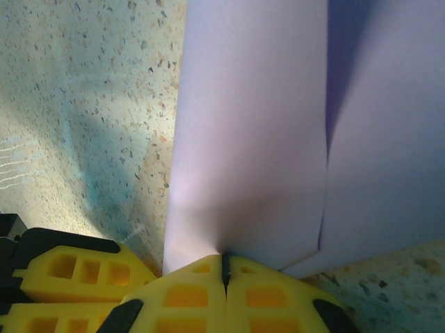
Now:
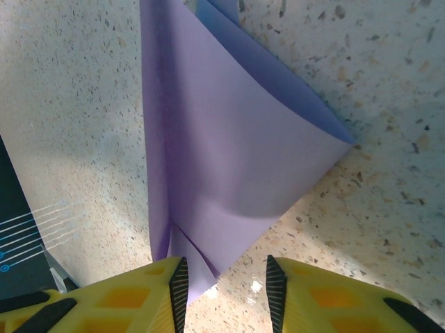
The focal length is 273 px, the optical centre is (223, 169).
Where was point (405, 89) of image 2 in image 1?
out of view
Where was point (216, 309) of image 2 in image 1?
hidden
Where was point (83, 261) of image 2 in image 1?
[24, 213]
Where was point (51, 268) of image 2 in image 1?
out of view
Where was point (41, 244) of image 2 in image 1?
out of view
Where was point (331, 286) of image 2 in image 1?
on the gripper
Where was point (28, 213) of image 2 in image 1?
out of view
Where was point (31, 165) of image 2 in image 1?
out of view
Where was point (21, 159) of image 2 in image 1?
out of view
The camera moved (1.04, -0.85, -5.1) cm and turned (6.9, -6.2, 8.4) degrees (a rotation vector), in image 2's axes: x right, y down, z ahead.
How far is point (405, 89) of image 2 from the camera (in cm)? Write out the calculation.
In image 1: out of view, so can't triangulate
Depth by eye ≈ 6.7 cm
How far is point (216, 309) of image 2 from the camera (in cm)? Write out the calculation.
In image 1: hidden, so can't triangulate
Depth by eye ≈ 16.9 cm
